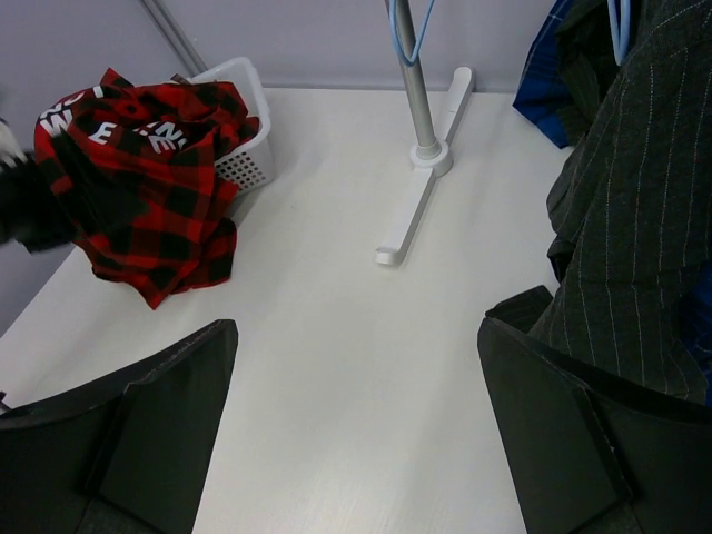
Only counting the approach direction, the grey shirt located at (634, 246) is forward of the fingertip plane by 5.2 cm.
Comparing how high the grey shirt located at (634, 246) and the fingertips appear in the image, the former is higher.
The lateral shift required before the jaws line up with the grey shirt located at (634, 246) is 12.5 cm right.
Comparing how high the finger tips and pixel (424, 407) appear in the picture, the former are higher.
